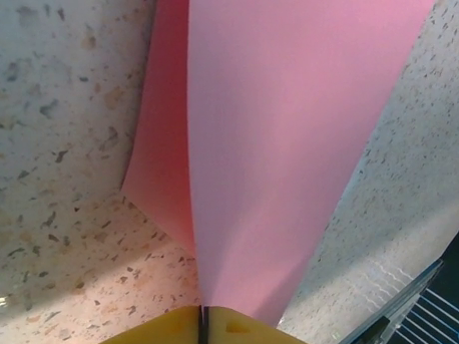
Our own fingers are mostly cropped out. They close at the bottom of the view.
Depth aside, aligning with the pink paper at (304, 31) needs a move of 0.9 inches to the right and 2.5 inches up.
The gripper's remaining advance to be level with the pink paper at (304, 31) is 1.2 inches.
